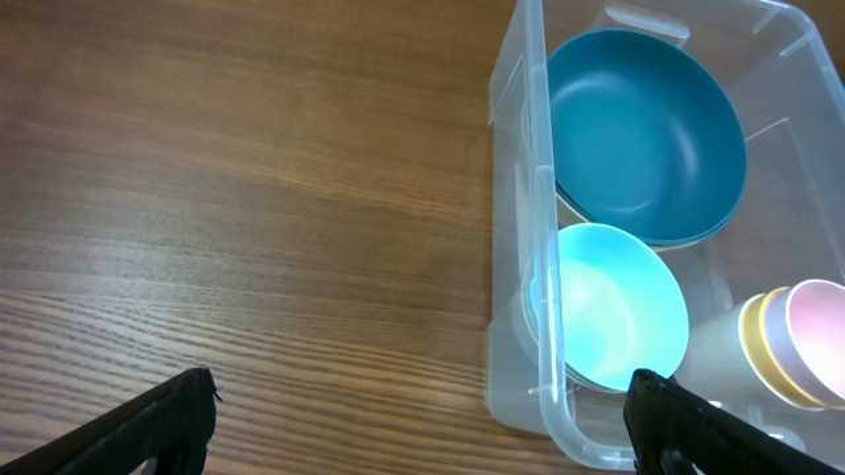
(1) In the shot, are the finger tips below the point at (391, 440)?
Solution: No.
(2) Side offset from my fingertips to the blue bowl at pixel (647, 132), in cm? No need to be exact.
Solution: That's 22 cm right.
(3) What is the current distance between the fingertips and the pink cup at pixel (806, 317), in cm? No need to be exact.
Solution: I'd put it at 28 cm.
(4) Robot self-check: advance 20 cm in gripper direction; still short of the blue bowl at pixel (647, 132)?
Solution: Yes.
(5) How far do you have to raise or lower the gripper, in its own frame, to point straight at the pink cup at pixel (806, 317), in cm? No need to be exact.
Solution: Go 8 cm down.
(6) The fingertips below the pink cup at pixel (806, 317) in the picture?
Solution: Yes.
